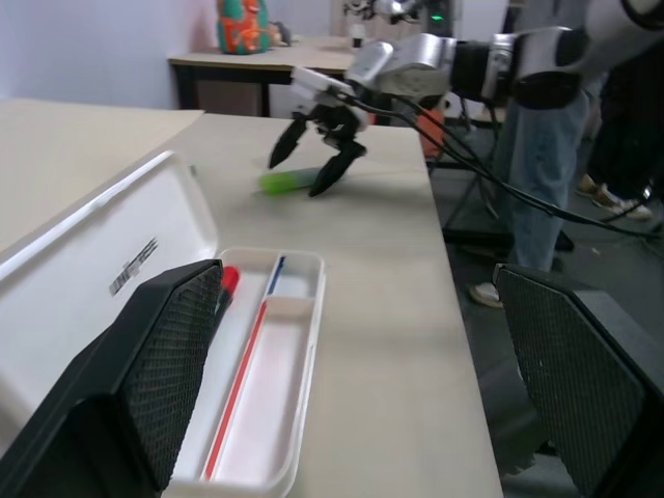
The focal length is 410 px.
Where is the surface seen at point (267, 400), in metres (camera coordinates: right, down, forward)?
(-0.038, 0.088, 0.241)

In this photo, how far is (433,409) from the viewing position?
24.4 centimetres

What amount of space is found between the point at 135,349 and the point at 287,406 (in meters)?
0.20

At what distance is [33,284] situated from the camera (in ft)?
0.52

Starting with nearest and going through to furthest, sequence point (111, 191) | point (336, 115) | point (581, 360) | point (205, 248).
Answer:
point (581, 360) → point (111, 191) → point (205, 248) → point (336, 115)

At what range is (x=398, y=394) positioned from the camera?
0.25 m

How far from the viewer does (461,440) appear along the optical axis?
22.7 cm

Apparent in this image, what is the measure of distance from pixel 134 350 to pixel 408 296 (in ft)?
0.96

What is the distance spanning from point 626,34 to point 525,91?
0.08 meters

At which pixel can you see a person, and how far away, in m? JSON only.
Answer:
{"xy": [540, 156], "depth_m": 1.029}

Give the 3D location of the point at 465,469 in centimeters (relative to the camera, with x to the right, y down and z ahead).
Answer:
(7.0, 11.3, 21.1)

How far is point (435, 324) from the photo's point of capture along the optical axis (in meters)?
0.31

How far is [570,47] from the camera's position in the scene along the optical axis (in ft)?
1.16

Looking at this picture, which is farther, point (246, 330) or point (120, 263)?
point (246, 330)

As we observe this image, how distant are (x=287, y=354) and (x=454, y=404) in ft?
0.36

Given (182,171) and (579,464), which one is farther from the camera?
(182,171)

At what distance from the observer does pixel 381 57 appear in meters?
0.43

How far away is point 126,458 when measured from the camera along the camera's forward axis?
0.202 ft
